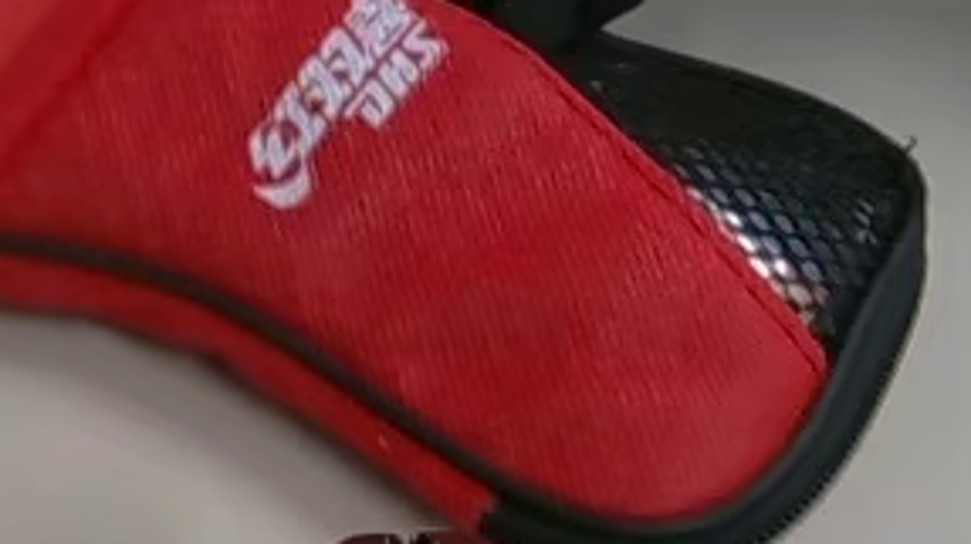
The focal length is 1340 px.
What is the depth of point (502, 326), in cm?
17.7
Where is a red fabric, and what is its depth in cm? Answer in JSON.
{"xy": [468, 238], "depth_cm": 17.9}
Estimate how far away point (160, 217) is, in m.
0.18
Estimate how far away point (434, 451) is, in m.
0.17
